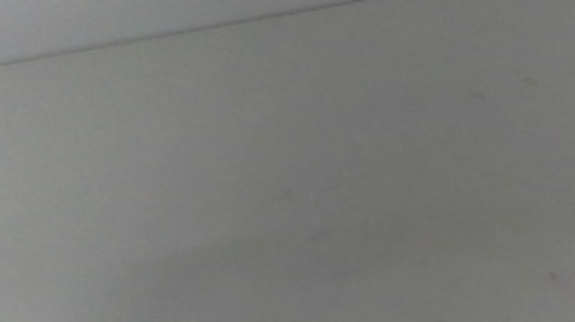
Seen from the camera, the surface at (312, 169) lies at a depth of 23.0 in.
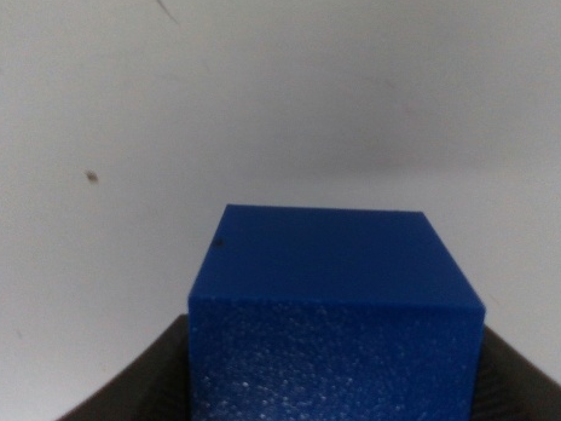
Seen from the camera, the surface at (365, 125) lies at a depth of 7.6 in.
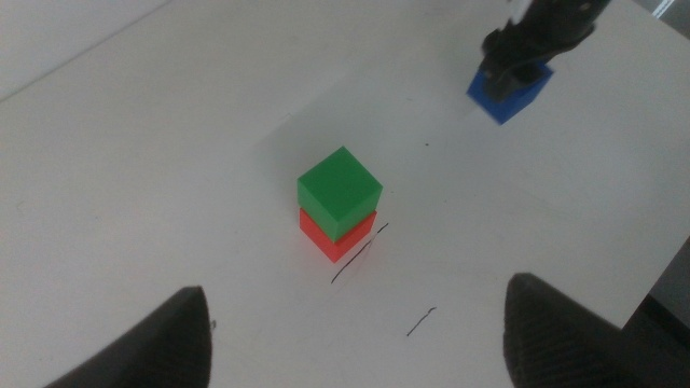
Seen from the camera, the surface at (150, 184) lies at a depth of 20.1 in.
